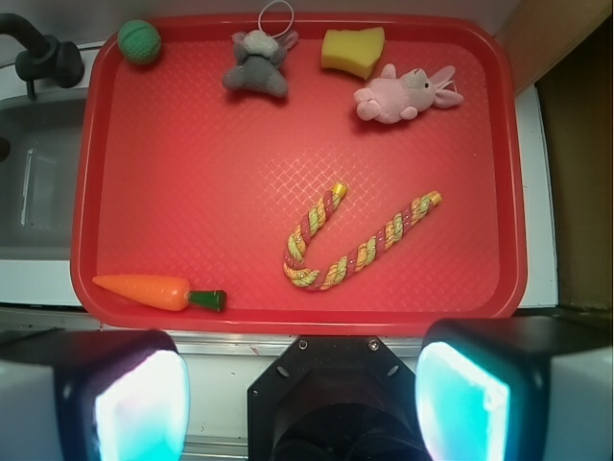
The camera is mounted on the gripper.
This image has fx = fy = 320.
> Answer this for the image: the surface at [197, 71] closer to the camera than the surface at [603, 154]? Return JSON.
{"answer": false}
> depth from camera for the surface at [165, 201]
Use inches. Return JSON.
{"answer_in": 11.8}
> What's the camera's distance to the surface at [369, 159] (inches)? Return JSON.
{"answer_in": 11.7}
> Judging from the image, how far is the surface at [503, 152] from the surface at [37, 296] (inches)? Return JSON.
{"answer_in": 18.8}
> please estimate depth for the surface at [37, 296]
Use inches. Return JSON.
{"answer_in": 11.9}
> So how far away from us is the surface at [488, 75] in this picture (inches)? Return JSON.
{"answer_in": 11.8}
